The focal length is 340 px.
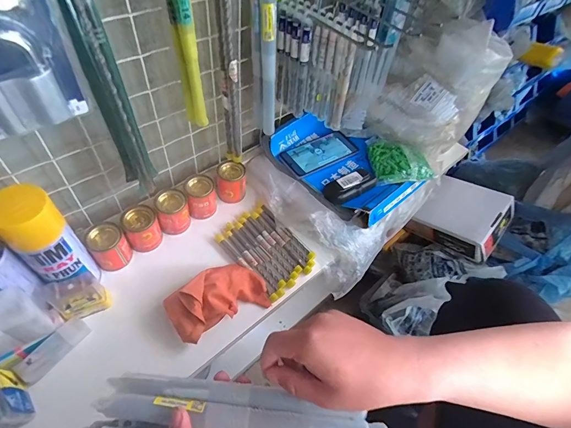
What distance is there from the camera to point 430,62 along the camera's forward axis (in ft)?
2.33

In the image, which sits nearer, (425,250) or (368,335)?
(368,335)

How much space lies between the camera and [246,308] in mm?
556

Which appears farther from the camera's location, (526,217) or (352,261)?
(526,217)

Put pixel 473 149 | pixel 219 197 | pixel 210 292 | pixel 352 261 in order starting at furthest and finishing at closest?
1. pixel 473 149
2. pixel 219 197
3. pixel 352 261
4. pixel 210 292

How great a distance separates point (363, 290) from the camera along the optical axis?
0.98m

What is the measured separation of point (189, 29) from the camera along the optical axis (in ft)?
1.38

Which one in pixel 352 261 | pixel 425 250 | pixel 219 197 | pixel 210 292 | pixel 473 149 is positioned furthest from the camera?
pixel 473 149

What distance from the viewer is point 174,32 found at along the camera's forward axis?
0.43 m

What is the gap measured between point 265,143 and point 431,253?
17.72 inches

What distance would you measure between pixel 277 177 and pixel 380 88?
31.3 centimetres

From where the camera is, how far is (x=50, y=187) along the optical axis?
500 mm

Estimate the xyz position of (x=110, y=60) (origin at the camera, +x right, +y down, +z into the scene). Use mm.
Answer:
(-194, -171, 374)

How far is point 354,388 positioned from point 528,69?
1192 mm

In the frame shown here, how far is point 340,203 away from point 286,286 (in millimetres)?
182

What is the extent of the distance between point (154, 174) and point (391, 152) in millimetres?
467

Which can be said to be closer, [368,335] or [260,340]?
[368,335]

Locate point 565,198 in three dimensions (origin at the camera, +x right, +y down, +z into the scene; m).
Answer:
(0.714, -0.038, 0.854)

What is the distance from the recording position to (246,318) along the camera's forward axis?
55.4 cm

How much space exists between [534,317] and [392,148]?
38.9cm

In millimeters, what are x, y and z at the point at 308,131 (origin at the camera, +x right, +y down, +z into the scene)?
(52, -185, 750)

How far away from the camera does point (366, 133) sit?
29.98 inches

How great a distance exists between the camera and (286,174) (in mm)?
678
